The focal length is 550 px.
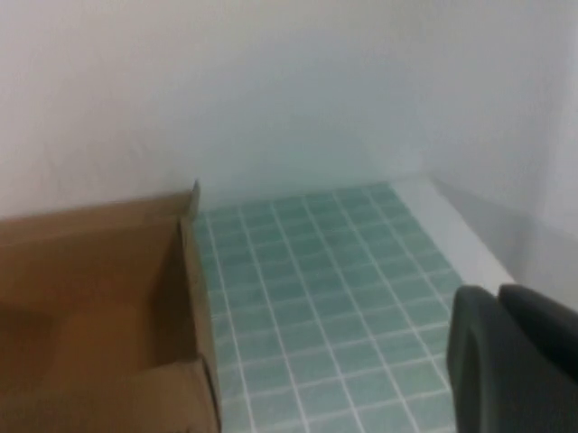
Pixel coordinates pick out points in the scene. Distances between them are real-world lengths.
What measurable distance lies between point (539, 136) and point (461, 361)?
32.29 inches

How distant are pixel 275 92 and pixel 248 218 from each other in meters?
0.19

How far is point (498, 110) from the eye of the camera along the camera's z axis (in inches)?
31.36

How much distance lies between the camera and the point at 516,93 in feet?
2.58

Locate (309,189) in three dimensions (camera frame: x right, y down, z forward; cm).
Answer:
(3.4, -5.8, 81.7)

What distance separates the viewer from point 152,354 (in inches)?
23.19

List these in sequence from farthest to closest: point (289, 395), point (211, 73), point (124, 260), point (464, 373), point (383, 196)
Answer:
1. point (383, 196)
2. point (211, 73)
3. point (124, 260)
4. point (289, 395)
5. point (464, 373)

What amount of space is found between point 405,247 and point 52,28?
49.7 centimetres

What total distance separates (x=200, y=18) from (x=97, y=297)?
0.35 meters

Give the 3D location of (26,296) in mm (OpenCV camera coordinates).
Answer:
(-287, 75, 610)

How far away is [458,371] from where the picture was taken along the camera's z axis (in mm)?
114

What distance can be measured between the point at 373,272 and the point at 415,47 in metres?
0.30

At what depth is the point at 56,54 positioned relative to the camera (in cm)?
64.1

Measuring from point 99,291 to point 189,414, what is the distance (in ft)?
0.77

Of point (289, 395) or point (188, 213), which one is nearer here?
point (289, 395)

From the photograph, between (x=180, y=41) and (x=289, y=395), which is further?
(x=180, y=41)

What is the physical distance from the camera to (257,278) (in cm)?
68.7

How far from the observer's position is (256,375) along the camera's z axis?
561 mm

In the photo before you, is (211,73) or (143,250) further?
(211,73)

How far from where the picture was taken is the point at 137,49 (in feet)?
2.15

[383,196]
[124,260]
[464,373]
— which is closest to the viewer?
[464,373]

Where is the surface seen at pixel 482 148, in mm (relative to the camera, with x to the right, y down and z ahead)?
(295, -120, 829)

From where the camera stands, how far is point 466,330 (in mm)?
108
